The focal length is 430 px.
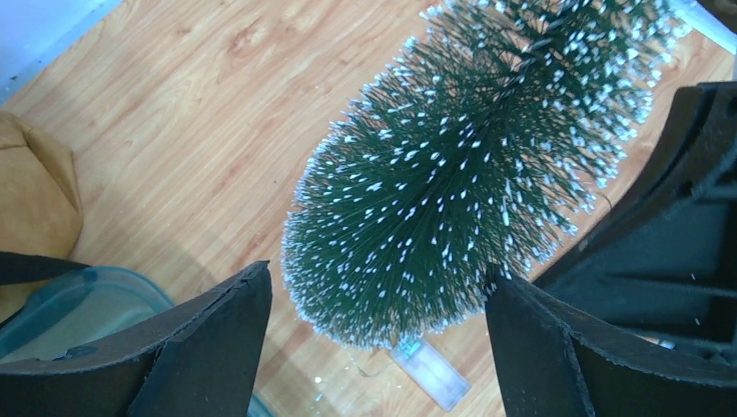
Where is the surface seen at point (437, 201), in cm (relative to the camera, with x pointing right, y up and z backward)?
(2.1, 0.2, -13.1)

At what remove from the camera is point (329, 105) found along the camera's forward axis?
48.9 cm

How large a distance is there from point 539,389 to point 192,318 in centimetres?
7.9

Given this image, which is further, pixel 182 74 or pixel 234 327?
pixel 182 74

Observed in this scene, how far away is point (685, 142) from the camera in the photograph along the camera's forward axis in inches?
6.59

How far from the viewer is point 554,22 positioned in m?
0.108

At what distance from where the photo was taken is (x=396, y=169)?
0.132 m

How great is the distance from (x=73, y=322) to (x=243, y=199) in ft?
0.654

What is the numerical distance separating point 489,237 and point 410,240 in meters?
0.024

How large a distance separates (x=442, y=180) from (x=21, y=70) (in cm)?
60.6

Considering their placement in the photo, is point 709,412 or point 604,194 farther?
point 604,194

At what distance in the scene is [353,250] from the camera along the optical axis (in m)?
0.144

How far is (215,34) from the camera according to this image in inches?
20.40

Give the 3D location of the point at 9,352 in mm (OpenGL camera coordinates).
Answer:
(-313, -126, -379)

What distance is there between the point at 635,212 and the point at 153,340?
17.6 centimetres

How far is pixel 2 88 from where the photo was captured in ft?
1.700

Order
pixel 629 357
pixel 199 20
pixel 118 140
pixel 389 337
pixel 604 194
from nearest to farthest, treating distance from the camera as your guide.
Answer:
pixel 629 357
pixel 389 337
pixel 604 194
pixel 118 140
pixel 199 20

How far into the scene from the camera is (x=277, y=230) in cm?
45.7

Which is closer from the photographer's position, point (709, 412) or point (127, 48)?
point (709, 412)

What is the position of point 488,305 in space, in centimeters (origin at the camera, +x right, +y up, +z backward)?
(3.9, -3.1, -13.8)

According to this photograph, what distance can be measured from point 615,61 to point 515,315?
0.070 metres

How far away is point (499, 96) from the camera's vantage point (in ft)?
0.385

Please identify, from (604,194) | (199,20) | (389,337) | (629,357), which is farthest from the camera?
(199,20)
